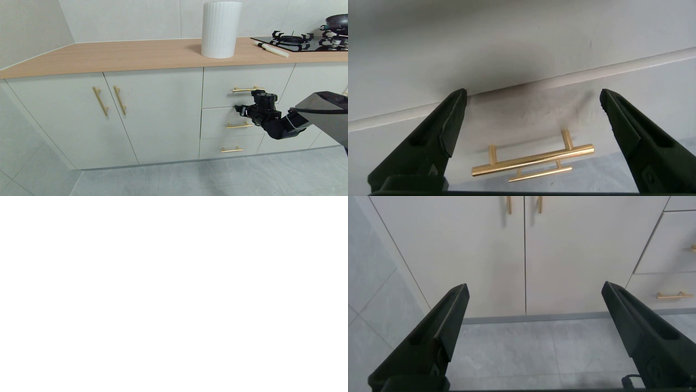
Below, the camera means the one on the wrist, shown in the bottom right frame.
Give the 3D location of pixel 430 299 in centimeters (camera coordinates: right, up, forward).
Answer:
(-35.2, -2.2, 69.3)

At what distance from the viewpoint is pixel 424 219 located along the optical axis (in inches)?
19.10

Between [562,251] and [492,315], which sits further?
[492,315]

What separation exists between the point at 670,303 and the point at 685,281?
139 mm

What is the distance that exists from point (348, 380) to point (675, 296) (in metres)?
1.12

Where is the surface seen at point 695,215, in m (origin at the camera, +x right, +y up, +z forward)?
(0.518, 0.233, 0.531)

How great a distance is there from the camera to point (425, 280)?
2.065 ft

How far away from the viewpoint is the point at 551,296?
73.5 cm

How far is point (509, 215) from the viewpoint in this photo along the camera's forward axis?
49.7 cm

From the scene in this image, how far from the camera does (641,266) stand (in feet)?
2.13

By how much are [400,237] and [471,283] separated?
0.25 meters

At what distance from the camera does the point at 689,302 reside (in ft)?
2.69

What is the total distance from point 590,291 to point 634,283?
0.567 ft

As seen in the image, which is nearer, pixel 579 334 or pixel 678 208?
pixel 678 208

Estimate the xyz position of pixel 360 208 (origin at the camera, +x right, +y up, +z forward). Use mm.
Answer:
(-402, 213, 447)

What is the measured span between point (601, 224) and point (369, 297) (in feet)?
2.17

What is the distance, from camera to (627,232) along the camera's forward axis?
0.55 m

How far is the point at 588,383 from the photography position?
70.7 centimetres

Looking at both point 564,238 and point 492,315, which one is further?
point 492,315

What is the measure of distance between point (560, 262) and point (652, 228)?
29.5 centimetres

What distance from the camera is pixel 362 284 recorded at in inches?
17.25
